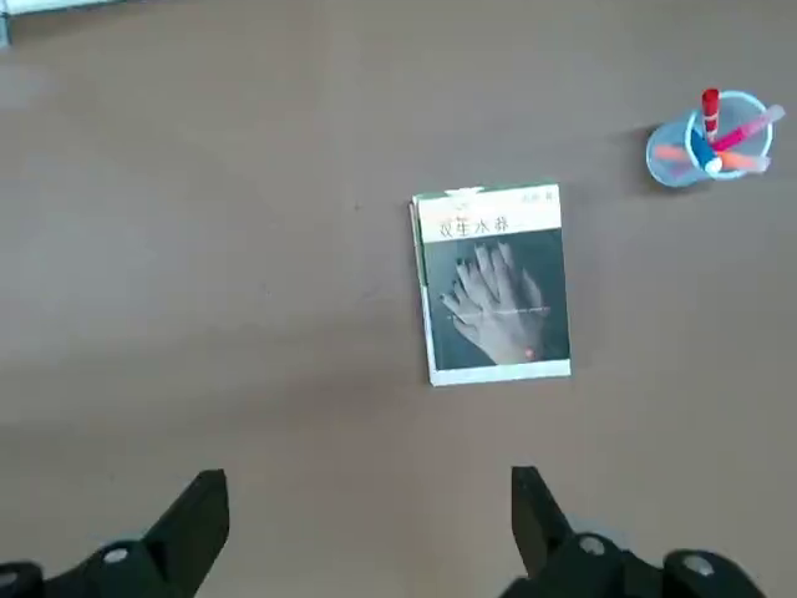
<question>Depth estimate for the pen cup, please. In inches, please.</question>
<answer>Approximately 20.5 inches.</answer>
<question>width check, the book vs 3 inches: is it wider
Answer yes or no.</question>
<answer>yes</answer>
